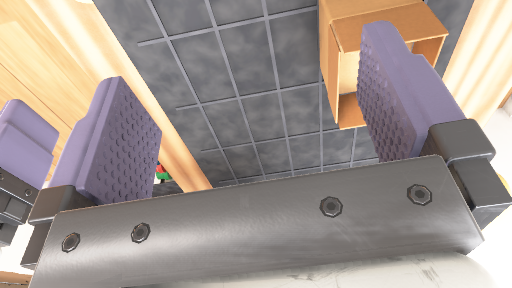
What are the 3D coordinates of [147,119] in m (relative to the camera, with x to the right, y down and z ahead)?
(-0.050, -0.011, 0.136)

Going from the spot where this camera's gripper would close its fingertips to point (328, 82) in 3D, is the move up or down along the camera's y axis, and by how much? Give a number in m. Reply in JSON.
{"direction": "up", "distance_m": 0.070}

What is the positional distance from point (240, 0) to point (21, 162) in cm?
35.6

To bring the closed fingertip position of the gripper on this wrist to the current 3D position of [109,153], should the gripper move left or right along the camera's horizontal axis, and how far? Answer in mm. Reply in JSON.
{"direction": "left", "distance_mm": 47}

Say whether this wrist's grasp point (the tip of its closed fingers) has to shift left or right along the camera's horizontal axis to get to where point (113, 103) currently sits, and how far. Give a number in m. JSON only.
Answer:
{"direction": "left", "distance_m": 0.049}

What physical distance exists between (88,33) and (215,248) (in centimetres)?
52.5

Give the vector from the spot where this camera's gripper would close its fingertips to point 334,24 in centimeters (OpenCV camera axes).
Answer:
(10.3, -12.6, 24.7)

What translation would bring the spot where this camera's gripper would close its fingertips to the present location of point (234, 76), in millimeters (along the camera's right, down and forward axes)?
(-35, -99, 417)

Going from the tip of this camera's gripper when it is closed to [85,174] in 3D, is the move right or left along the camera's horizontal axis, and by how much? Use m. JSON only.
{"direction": "left", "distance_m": 0.049}

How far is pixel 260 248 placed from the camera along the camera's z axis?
2.38 inches

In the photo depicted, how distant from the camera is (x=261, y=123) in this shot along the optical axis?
2.152 feet

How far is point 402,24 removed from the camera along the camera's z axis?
351 mm

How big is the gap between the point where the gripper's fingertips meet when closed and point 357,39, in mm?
272

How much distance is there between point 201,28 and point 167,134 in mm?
296

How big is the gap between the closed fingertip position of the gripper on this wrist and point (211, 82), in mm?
442

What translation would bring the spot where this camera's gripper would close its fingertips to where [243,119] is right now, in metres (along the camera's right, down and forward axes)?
(-0.023, -0.028, 0.513)

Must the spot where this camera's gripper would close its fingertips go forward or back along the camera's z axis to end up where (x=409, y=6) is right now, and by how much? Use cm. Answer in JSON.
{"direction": "forward", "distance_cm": 23.9}

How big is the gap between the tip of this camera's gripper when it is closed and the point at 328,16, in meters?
0.32

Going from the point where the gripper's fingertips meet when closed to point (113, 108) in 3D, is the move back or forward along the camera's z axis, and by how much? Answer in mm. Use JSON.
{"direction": "back", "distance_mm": 18}

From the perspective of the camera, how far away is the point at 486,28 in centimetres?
51.1
